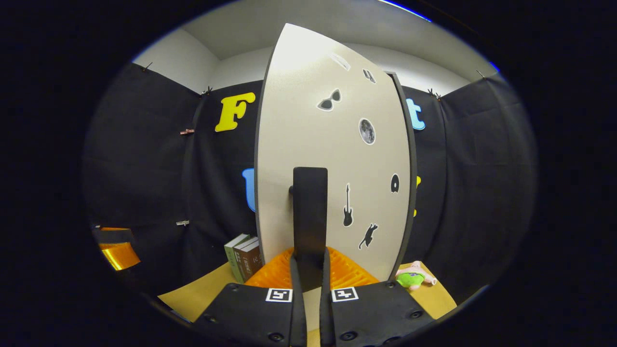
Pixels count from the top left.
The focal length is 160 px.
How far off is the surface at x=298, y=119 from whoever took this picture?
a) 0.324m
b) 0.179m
b

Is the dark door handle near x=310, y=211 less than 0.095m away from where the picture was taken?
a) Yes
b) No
b

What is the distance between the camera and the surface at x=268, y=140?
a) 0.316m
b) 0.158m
b

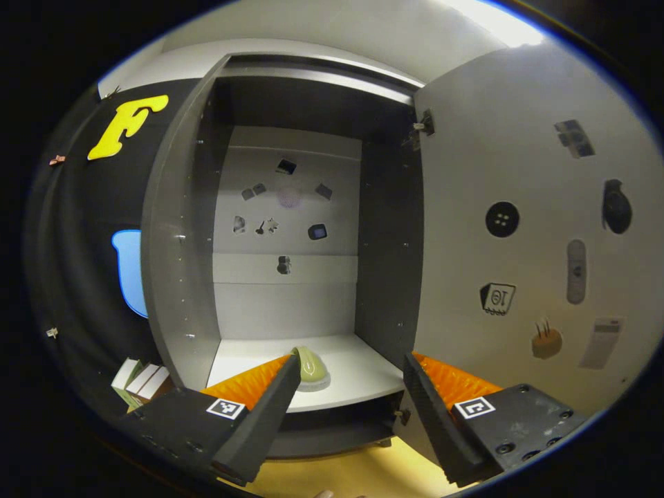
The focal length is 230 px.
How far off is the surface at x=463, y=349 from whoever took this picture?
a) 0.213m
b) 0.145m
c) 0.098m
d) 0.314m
a

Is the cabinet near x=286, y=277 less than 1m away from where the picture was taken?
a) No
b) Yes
b

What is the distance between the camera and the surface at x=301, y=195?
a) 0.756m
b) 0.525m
b

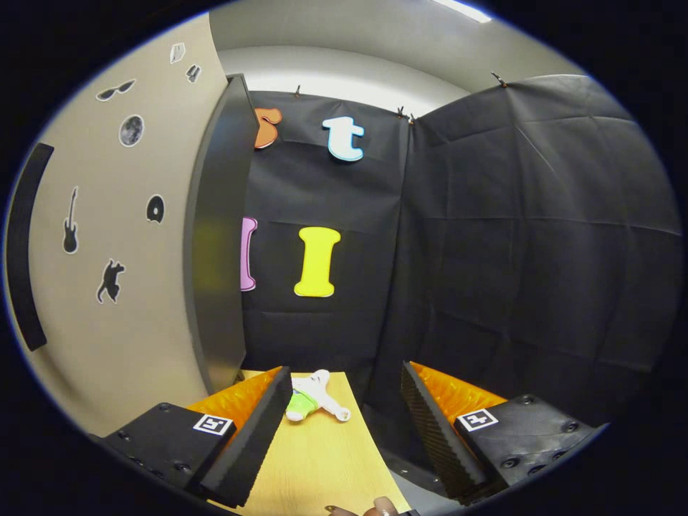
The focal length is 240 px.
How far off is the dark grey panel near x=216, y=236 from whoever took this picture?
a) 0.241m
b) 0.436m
b

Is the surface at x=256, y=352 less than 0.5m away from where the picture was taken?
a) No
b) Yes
a

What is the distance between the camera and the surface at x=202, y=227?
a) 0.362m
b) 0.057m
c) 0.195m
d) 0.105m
a

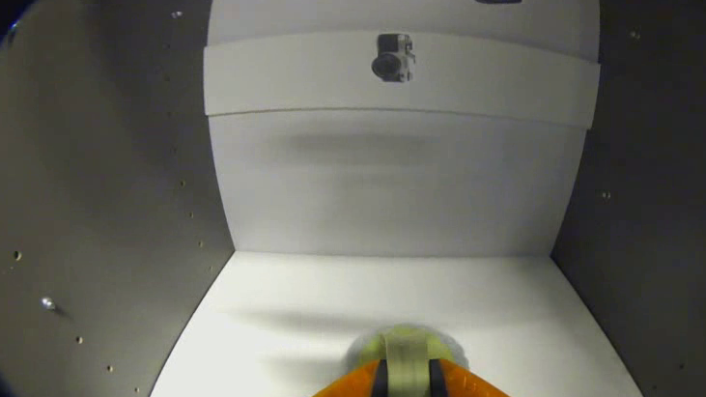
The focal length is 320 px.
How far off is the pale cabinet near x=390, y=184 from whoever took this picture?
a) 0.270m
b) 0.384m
a

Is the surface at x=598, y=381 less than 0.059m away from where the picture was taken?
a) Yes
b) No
b

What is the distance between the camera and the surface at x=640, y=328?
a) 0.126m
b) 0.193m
a

